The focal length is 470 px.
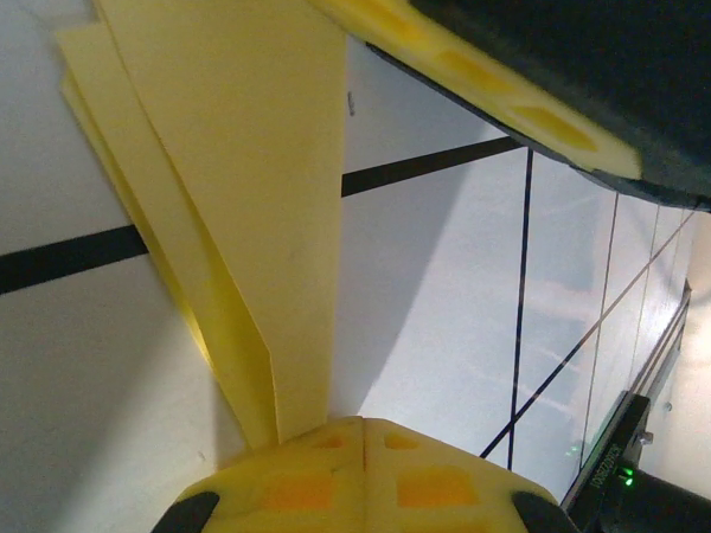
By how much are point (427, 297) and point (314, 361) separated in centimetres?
3.7

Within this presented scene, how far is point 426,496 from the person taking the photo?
73 mm

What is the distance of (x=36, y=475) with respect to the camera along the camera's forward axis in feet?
0.178

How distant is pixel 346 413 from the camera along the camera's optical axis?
0.096 meters

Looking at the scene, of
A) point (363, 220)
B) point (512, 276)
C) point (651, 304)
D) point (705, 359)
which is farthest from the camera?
point (705, 359)

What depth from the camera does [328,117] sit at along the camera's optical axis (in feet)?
0.252

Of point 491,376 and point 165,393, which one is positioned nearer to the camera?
point 165,393

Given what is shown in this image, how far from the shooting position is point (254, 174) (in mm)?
68

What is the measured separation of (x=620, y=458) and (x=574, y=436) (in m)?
0.103

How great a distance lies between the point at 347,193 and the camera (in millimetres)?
84

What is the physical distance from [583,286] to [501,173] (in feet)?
0.342

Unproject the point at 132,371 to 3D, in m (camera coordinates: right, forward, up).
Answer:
(-0.029, 0.060, -0.014)

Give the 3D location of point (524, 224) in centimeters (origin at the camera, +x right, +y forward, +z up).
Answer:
(5.2, 14.4, 1.3)

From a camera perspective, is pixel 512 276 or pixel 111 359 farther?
pixel 512 276

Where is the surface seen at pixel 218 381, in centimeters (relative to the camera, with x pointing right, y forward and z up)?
(-2.1, 7.1, -1.8)

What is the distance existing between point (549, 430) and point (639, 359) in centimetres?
18.7

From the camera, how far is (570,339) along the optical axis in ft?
0.672

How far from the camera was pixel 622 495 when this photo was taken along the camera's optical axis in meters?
0.291

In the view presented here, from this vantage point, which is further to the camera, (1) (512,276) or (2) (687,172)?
(1) (512,276)

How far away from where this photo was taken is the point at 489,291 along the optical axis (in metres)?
0.135

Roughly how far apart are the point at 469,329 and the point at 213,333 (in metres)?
0.082

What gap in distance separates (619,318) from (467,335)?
0.186 meters

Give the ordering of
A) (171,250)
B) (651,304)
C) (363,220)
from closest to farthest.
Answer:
(171,250)
(363,220)
(651,304)
